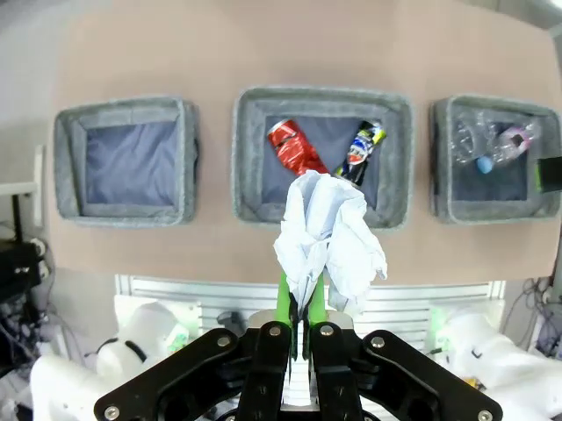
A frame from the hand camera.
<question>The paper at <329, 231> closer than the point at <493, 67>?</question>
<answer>Yep</answer>
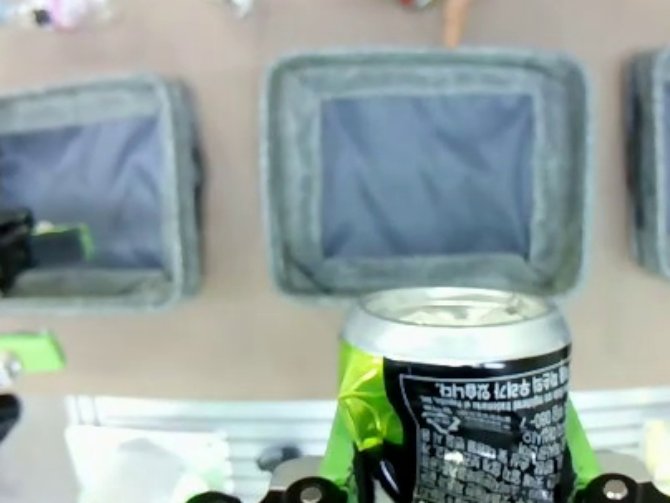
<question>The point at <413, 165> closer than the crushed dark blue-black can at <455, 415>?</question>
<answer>Nope</answer>
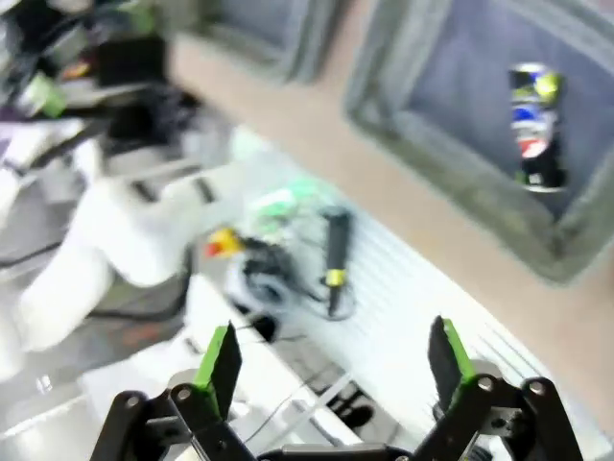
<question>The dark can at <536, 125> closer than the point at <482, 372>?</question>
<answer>Nope</answer>
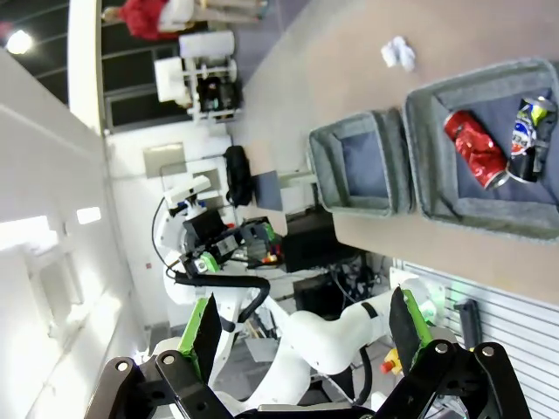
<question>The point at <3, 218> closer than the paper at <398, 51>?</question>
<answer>Nope</answer>
